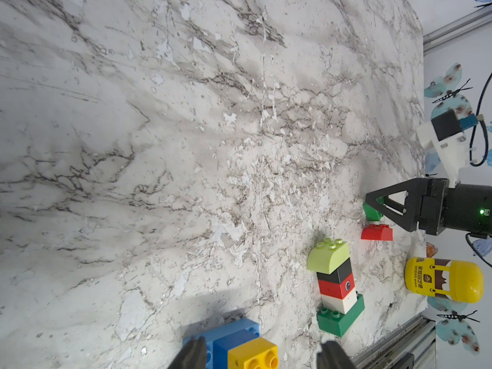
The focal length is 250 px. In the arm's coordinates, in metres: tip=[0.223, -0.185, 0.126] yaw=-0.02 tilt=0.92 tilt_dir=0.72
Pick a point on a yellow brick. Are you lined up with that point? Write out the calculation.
Yellow brick: pixel (253, 359)
Going straight down, the gripper lands at: (147, 295)
Error right in the picture ≈ 0.048 m
Error up in the picture ≈ -0.036 m
Picture right, in the arm's axes = (cos(yaw), sin(yaw)) = (cos(-0.02), sin(-0.02)) = (1.000, -0.020)
Picture up, in the arm's axes = (-sin(yaw), cos(yaw)) = (0.020, 1.000)
Move = error right × picture right + error up × picture up = 0.048 × (1.000, -0.020) + (-0.036) × (0.020, 1.000) = (0.047, -0.037) m
Target = tip + move = (0.223, -0.185) + (0.047, -0.037) = (0.270, -0.222) m
Distance to move = √(0.047² + (-0.037)²) = 0.060 m
Lined up (within 0.02 m)? 0.060 ≥ 0.02, so no
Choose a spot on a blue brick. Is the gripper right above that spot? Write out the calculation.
Blue brick: pixel (245, 323)
Going straight down, the gripper lands at: (147, 295)
Error right in the picture ≈ 0.081 m
Error up in the picture ≈ -0.032 m
Picture right, in the arm's axes = (cos(yaw), sin(yaw)) = (cos(-0.02), sin(-0.02)) = (1.000, -0.020)
Picture up, in the arm's axes = (-sin(yaw), cos(yaw)) = (0.020, 1.000)
Move = error right × picture right + error up × picture up = 0.081 × (1.000, -0.020) + (-0.032) × (0.020, 1.000) = (0.080, -0.034) m
Target = tip + move = (0.223, -0.185) + (0.080, -0.034) = (0.303, -0.219) m
Distance to move = √(0.080² + (-0.034)²) = 0.087 m
Lined up (within 0.02 m)? 0.087 ≥ 0.02, so no
